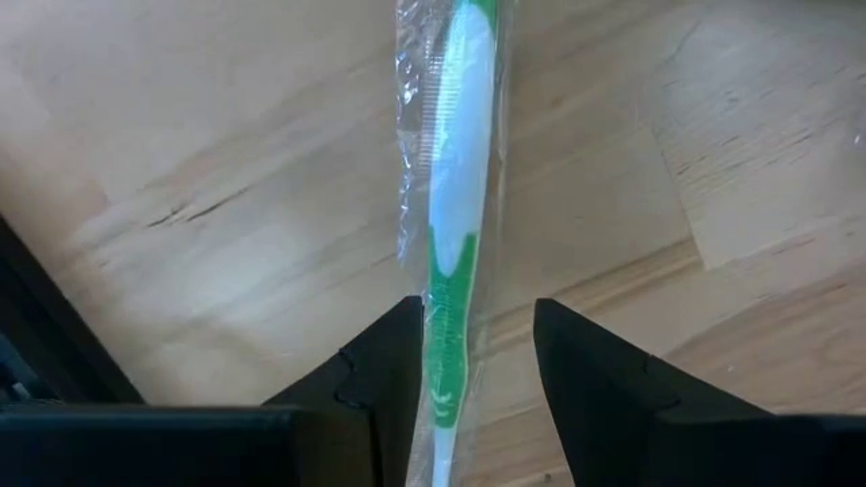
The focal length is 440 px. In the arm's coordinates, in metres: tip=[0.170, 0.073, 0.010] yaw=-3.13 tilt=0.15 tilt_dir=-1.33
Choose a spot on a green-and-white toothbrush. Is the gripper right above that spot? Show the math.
Green-and-white toothbrush: pixel (455, 257)
Where the gripper would land: (474, 314)
Offset right in the image ≈ -0.005 m
Offset up in the image ≈ 0.016 m
Image right, in the arm's axes = (cos(yaw), sin(yaw)) = (cos(-3.13), sin(-3.13)) = (-1.000, -0.012)
Image up, in the arm's axes = (-sin(yaw), cos(yaw)) = (0.012, -1.000)
Move = offset right * image right + offset up * image up = -0.005 * (-1.000, -0.012) + 0.016 * (0.012, -1.000) = (0.005, -0.016) m
Target = tip + move = (0.170, 0.073) + (0.005, -0.016) = (0.175, 0.057) m
Distance to move = sqrt(0.005^2 + (-0.016)^2) = 0.017 m
Lined up (within 0.02 m)? 0.017 < 0.02, so yes
